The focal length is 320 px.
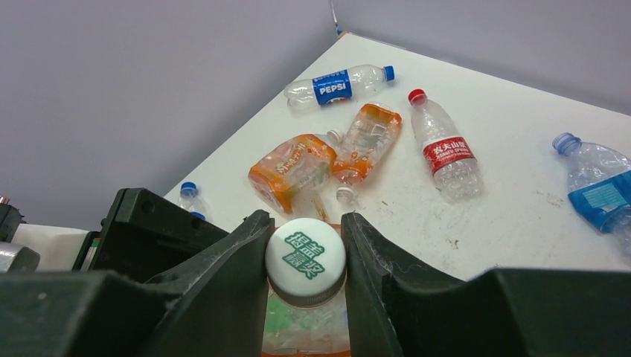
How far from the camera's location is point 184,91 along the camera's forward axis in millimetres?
665

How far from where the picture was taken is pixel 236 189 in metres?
0.652

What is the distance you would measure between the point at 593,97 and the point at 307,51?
61.1 centimetres

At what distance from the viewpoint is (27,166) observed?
534 mm

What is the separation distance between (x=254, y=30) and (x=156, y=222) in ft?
2.074

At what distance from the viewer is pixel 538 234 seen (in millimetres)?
450

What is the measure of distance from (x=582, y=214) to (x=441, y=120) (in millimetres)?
238

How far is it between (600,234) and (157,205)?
1.767ft

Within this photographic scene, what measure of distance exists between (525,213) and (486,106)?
0.735 feet

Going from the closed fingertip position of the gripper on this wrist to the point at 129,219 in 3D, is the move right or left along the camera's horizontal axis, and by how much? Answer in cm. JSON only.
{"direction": "left", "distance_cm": 9.8}

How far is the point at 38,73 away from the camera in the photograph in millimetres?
488

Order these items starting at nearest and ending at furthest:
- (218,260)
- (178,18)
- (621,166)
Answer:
(218,260) < (621,166) < (178,18)

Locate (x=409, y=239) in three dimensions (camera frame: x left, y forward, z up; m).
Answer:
(-0.149, 0.497, -0.095)

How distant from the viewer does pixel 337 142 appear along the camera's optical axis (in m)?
0.612

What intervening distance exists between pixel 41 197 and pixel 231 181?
0.334 m

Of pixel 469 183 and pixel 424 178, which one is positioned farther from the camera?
pixel 424 178

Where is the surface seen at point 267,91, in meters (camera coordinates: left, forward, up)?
(0.116, 0.817, 0.218)

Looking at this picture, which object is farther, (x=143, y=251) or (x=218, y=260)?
(x=143, y=251)

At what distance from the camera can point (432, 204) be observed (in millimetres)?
519

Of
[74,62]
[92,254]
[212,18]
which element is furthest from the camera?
[212,18]

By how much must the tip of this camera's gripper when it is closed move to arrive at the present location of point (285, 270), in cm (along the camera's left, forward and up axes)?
(0.6, -4.0, -1.3)

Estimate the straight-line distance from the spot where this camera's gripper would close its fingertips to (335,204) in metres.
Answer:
0.422

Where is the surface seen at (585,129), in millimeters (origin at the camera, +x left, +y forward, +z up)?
(-441, 517, 78)

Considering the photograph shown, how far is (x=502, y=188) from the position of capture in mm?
501

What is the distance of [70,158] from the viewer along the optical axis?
1.882 ft

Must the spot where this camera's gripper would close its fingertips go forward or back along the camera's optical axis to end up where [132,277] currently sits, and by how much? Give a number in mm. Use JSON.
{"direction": "forward", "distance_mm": 34}

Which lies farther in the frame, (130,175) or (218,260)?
(130,175)
